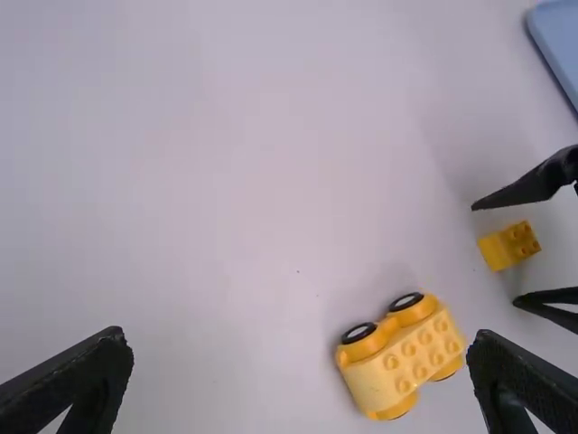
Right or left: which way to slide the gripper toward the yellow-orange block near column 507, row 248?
right
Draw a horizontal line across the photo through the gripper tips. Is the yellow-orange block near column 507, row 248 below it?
no
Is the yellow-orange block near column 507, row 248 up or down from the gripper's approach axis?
down
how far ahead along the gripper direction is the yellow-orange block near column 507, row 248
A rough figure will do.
8 in
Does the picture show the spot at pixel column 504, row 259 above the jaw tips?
yes
